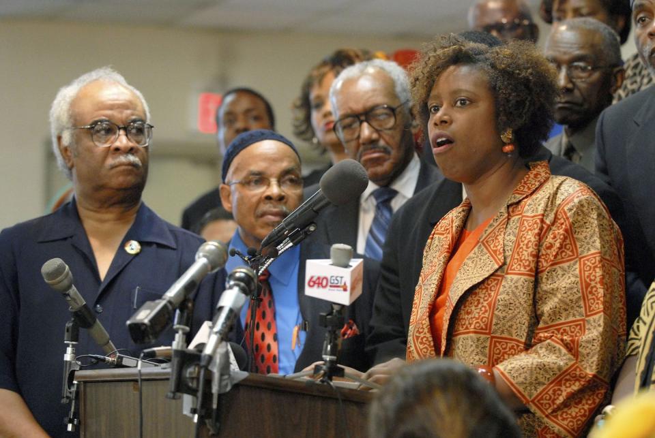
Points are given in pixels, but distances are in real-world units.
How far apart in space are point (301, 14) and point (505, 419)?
53.5 feet

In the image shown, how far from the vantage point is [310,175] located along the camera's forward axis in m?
10.9

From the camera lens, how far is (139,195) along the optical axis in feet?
26.2

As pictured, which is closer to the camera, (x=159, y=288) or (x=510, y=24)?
(x=159, y=288)

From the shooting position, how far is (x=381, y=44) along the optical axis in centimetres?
2133

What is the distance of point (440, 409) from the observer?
10.8 ft

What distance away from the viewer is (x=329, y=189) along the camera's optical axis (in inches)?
227

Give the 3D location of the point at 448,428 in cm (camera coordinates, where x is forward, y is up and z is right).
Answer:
(325, -33, 19)

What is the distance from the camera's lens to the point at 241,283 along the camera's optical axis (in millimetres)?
4891

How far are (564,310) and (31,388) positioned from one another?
2249mm

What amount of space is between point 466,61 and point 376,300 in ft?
3.92

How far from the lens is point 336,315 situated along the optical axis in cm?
521

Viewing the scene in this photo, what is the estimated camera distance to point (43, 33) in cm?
1955

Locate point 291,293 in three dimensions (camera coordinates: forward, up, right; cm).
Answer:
(766, -28, -13)

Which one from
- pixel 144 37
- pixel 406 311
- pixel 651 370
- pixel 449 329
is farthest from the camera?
pixel 144 37

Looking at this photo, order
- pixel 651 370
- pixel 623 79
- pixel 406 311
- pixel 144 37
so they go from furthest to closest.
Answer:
pixel 144 37 → pixel 623 79 → pixel 406 311 → pixel 651 370

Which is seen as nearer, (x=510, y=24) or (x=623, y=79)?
(x=623, y=79)

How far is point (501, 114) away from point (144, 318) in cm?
212

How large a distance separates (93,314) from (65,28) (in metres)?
13.9

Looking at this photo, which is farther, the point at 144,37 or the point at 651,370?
the point at 144,37

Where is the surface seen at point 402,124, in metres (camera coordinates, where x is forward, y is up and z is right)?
(9.09, 0.42, 0.33)

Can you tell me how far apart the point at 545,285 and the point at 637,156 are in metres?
1.47

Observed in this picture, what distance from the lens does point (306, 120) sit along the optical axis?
1178 cm
